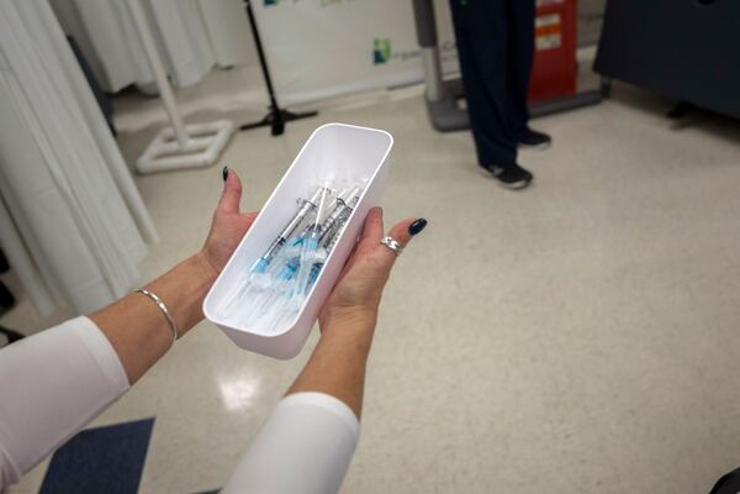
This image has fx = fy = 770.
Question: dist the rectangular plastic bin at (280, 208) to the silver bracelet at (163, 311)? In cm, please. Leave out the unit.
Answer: 15.2

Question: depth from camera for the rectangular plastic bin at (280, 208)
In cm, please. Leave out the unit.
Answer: 75.9

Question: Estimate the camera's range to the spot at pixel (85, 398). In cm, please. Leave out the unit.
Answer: 66.8

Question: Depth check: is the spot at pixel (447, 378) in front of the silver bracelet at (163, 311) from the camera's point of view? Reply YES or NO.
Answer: NO

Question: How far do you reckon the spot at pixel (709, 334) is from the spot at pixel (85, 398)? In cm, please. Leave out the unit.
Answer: 80.9

